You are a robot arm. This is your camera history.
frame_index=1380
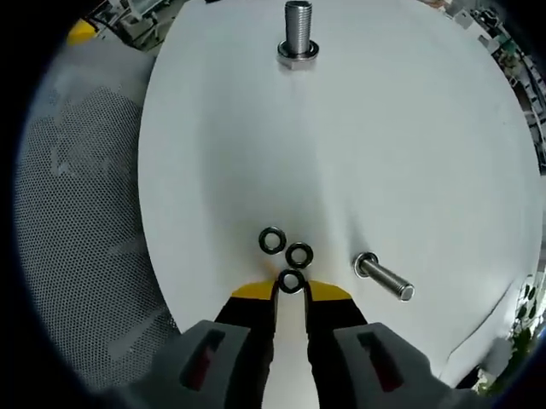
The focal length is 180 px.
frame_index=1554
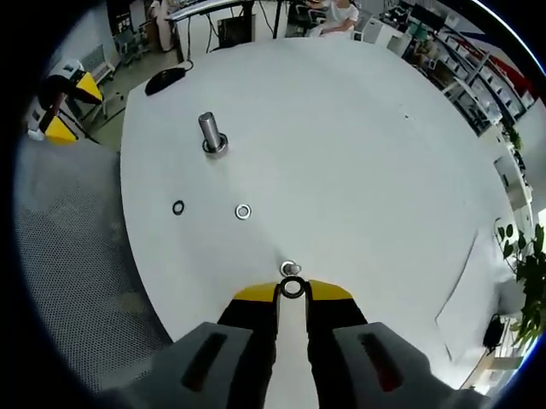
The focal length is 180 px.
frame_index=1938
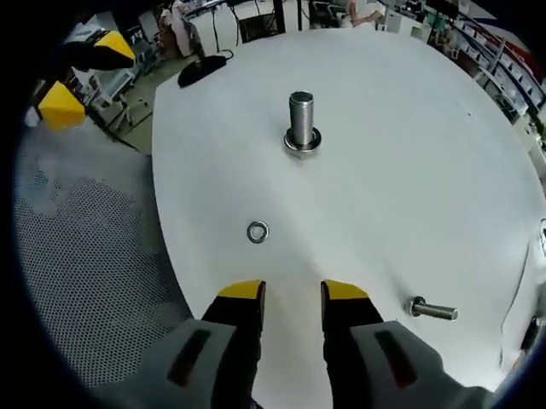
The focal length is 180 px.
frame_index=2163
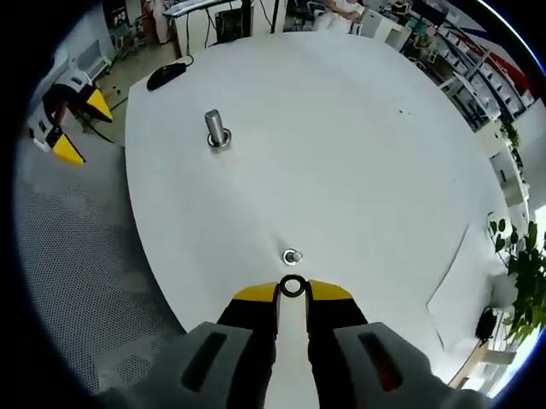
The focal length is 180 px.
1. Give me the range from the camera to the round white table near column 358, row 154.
about 27.7 centimeters
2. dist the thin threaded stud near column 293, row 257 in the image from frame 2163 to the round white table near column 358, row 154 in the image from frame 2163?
about 19.7 centimeters
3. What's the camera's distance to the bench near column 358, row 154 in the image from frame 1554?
about 26.0 centimeters
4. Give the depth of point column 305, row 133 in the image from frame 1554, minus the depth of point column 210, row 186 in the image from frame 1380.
13.5 centimeters
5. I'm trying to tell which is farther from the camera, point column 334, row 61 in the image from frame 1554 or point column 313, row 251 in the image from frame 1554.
point column 334, row 61 in the image from frame 1554
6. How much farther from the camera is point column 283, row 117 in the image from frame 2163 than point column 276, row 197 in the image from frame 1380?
15.7 centimeters
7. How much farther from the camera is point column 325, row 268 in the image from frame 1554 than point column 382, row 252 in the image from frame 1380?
7.6 centimeters
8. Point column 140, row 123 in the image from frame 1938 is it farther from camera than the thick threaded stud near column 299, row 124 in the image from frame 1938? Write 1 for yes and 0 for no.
1
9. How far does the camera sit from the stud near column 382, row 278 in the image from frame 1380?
about 8.3 centimeters
